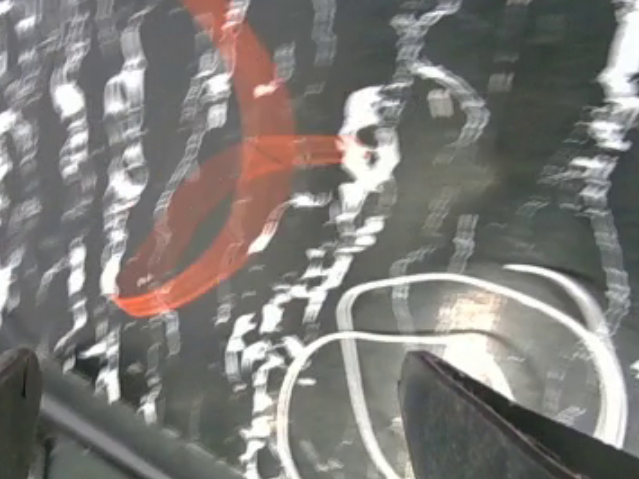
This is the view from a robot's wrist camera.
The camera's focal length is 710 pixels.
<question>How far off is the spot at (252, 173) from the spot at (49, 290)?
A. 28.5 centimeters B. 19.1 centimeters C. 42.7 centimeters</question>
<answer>B</answer>
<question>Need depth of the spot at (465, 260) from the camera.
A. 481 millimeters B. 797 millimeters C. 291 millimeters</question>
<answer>C</answer>
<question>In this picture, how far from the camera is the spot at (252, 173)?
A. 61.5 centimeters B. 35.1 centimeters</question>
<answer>B</answer>
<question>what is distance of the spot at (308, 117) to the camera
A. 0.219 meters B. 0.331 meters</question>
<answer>B</answer>
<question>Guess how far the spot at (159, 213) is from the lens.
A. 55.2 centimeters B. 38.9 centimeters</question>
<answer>B</answer>
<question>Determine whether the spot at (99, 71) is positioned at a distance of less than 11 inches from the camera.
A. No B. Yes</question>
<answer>A</answer>
